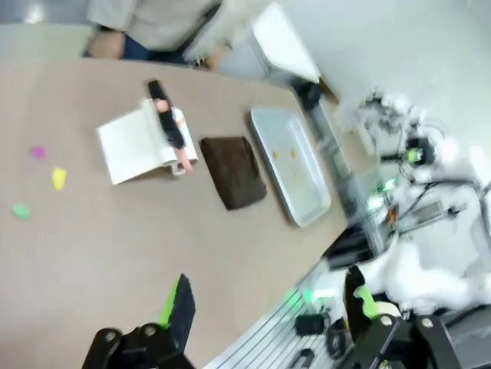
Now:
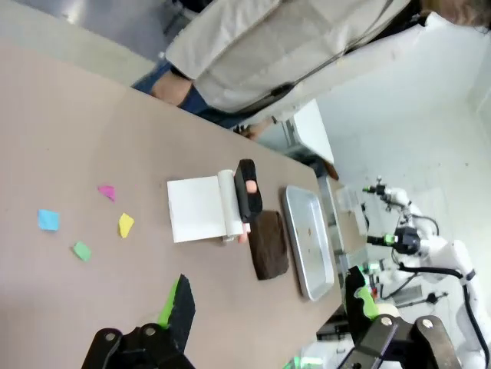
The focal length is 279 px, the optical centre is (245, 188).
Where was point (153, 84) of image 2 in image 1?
[92, 47]
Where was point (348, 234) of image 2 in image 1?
[354, 156]
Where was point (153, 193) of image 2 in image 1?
[85, 143]
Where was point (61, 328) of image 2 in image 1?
[11, 284]
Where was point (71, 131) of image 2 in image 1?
out of view
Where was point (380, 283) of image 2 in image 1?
[394, 202]
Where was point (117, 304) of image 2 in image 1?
[60, 253]
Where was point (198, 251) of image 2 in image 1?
[144, 189]
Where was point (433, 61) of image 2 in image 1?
out of view
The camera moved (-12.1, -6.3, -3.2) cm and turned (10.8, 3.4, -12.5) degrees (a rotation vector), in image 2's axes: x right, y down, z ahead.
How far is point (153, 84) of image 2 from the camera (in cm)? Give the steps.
Same point in image 1: (92, 47)
Lens distortion: too large to triangulate
Depth ≈ 66.8 cm
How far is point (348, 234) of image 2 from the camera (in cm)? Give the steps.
Same point in image 1: (354, 156)
Lens distortion: too large to triangulate
Depth ≈ 221.6 cm
